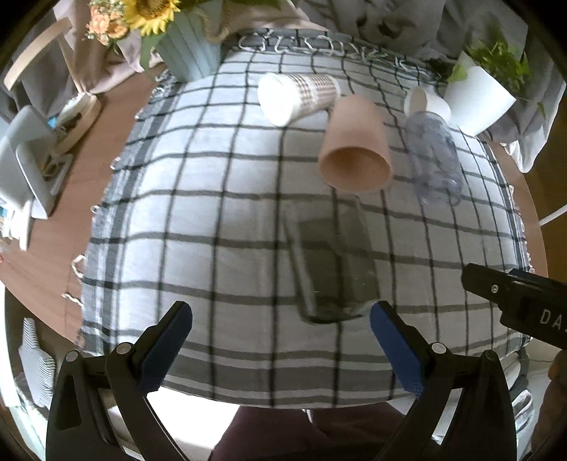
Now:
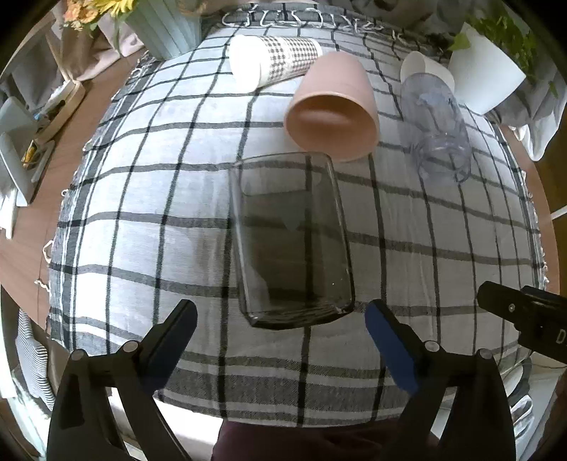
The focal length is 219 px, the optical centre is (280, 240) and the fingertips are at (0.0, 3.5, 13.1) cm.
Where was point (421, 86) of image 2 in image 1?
[423, 125]
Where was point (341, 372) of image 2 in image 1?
[366, 358]
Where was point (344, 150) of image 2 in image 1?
[363, 185]
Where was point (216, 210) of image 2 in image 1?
[263, 234]
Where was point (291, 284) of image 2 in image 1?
[327, 291]
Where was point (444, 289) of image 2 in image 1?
[440, 292]
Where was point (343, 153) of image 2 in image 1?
[362, 187]
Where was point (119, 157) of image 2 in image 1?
[158, 179]
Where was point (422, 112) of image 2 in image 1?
[424, 149]
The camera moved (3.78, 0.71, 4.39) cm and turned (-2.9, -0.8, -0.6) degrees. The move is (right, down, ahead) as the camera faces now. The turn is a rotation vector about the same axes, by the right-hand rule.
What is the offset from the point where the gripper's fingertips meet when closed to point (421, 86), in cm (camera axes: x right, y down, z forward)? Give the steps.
Same point in image 1: (423, 125)
Lens distortion: too large to triangulate
Depth by eye ≈ 14.3 cm
Right of the camera ≈ 14.2 cm
Down from the camera ≈ -15.5 cm
Offset = (right, down, depth) - fingertips = (14.2, -15.5, 14.3) - (0.0, 3.5, 13.1) = (14.2, -19.0, 1.2) cm
Would closing now pinch that exact spot? no
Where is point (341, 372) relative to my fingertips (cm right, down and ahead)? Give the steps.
Same point in image 1: (366, 358)
Lens distortion: too large to triangulate
Depth by eye ≈ 13.7 cm
Right of the camera ≈ 4.6 cm
Down from the camera ≈ 9.9 cm
Offset = (right, down, depth) - fingertips = (4.6, 9.9, 13.7) - (0.0, 3.5, 13.1) = (4.6, 6.4, 0.6) cm
Would closing now pinch that exact spot? no
